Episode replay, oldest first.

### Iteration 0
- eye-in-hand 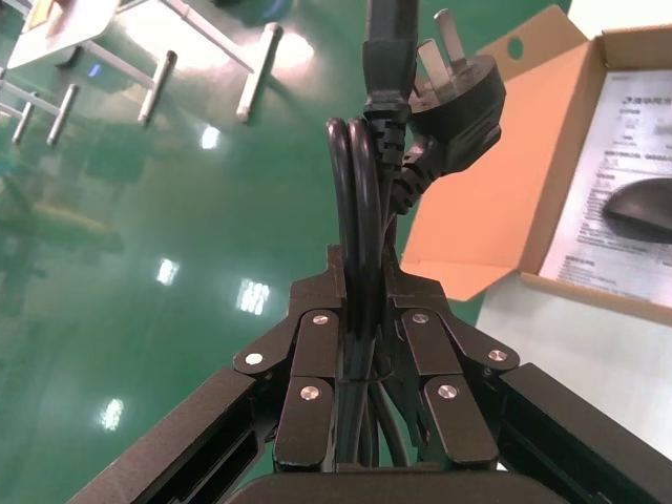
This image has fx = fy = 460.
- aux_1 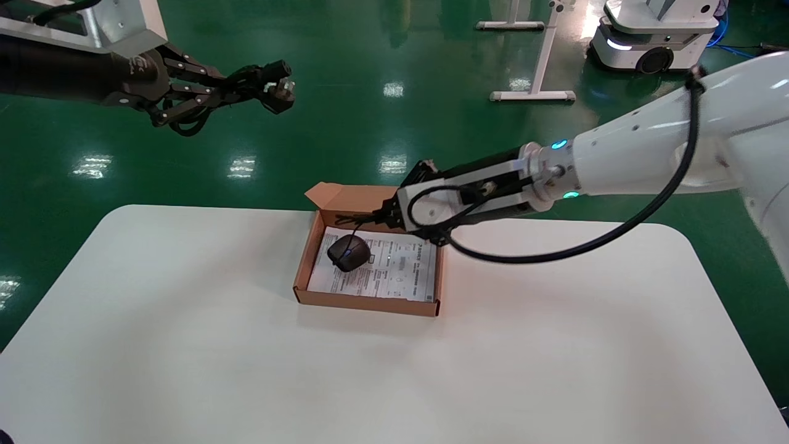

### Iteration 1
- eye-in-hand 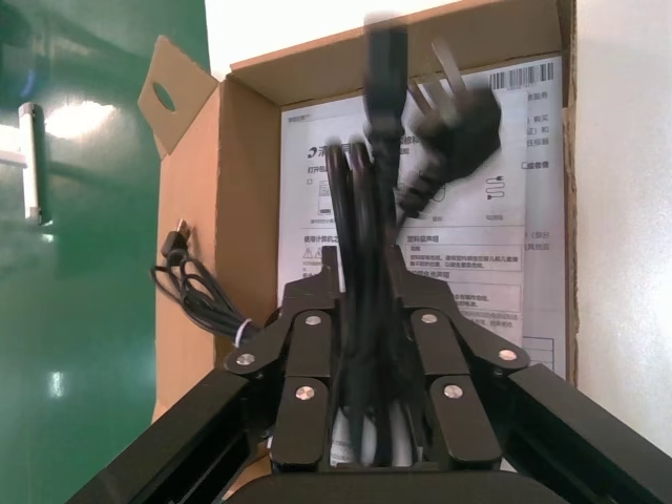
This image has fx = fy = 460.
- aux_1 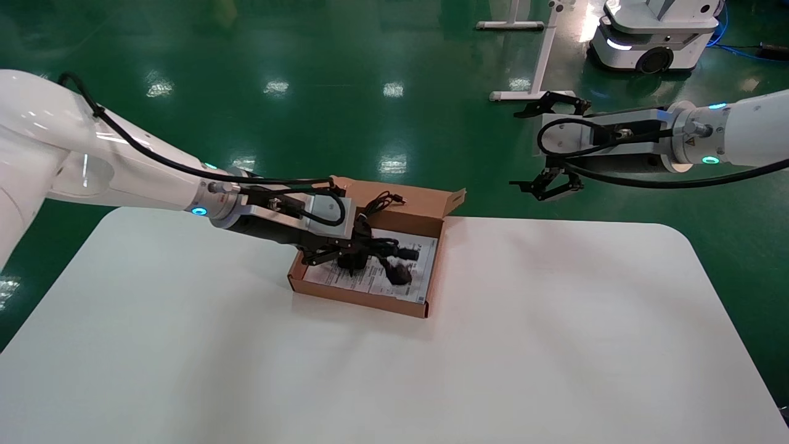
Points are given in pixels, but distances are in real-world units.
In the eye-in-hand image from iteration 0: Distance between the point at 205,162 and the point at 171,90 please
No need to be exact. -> 0.6 metres
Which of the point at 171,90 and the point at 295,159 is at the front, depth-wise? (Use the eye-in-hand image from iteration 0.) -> The point at 295,159
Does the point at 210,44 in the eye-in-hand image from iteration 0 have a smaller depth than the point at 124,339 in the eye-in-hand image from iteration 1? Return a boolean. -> False
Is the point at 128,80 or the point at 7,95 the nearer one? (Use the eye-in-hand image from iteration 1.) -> The point at 128,80
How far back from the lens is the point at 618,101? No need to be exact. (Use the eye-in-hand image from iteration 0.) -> 0.5 metres
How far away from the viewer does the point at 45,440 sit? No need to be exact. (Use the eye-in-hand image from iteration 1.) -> 1.6 metres
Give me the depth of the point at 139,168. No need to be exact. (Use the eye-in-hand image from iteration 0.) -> 2.4 metres
